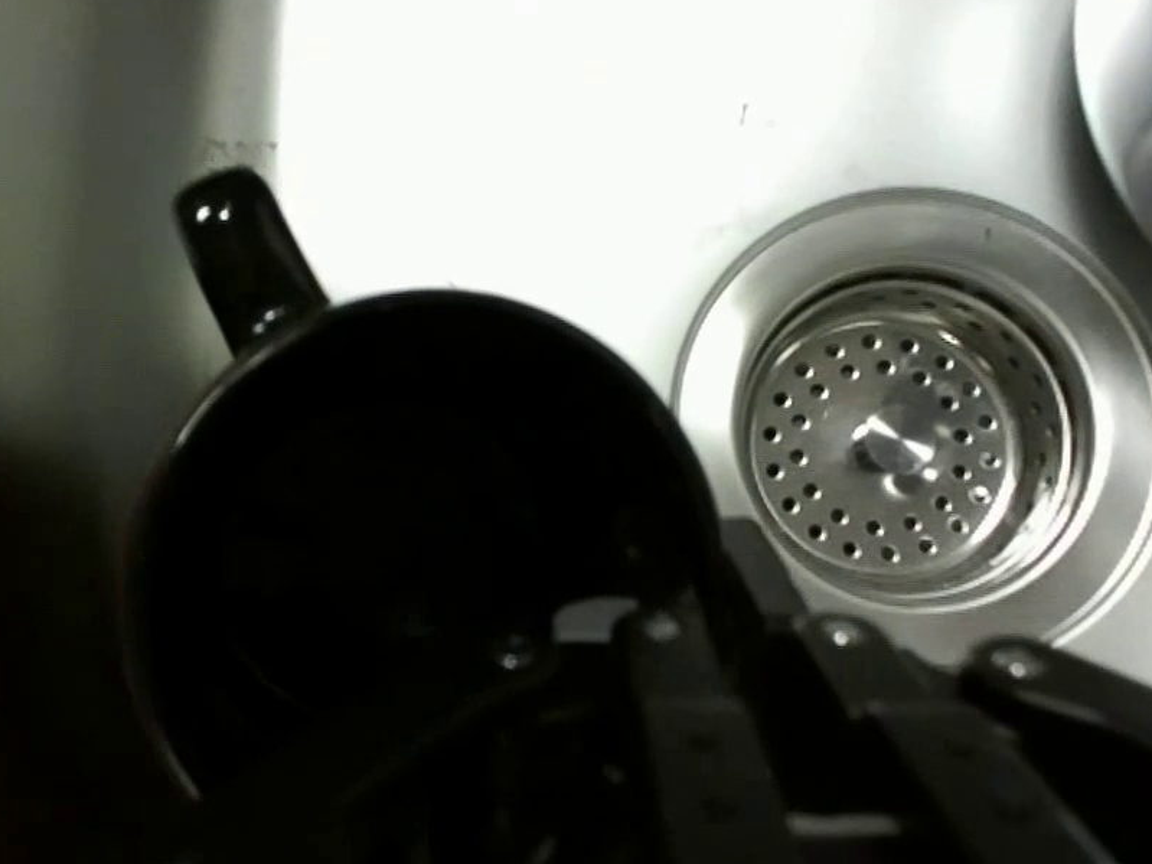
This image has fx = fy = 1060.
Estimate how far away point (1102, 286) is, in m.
0.276
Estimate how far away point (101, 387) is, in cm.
24.3
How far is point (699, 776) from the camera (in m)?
0.093
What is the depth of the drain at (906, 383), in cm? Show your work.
Real size ≈ 12.7 cm
Opposite edges: (767, 236), (1110, 601)
Size in pixels = √((1110 - 767)² + (601 - 236)²) = 501 px
Distance = focal length · real size / size in pixels = 1060 · 12.7 / 501 = 26.9 cm
